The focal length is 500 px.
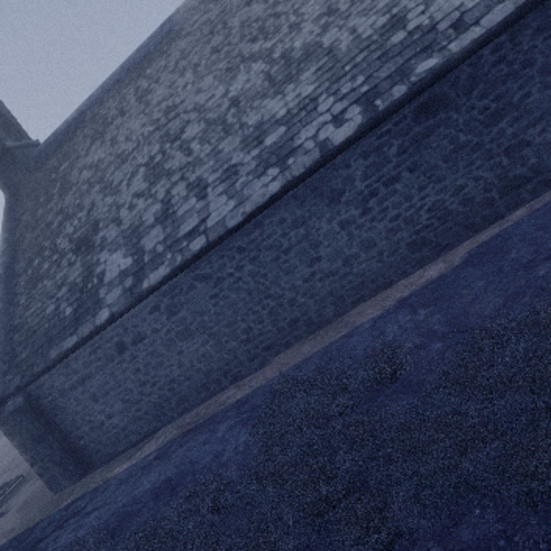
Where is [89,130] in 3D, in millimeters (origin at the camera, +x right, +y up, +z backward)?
(-6037, 4721, -15338)

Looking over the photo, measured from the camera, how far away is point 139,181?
12.6 metres

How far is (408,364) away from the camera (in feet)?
22.2

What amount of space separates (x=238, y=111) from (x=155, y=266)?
13.3 ft

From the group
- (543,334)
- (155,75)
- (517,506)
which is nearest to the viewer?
(517,506)

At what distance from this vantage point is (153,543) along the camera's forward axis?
651cm

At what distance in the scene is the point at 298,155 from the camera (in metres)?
9.78

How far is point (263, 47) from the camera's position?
11714 millimetres

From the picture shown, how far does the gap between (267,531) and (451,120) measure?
24.0ft

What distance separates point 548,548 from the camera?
3801 millimetres

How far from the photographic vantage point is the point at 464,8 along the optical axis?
8859 mm

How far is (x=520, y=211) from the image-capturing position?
928cm

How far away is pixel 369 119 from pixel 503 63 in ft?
7.62

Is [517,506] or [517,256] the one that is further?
[517,256]

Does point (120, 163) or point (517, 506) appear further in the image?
point (120, 163)

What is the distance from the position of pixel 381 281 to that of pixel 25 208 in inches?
477

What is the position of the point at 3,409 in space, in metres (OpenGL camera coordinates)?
(-7.04, -3.44, -12.45)

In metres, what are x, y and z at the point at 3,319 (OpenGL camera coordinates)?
(-7.89, -1.24, -13.79)

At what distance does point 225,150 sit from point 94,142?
5961mm

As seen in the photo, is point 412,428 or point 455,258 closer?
point 412,428

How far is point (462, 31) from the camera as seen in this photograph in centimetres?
869

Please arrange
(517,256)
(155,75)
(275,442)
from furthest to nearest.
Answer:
(155,75), (517,256), (275,442)

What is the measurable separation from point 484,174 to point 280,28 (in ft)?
19.3
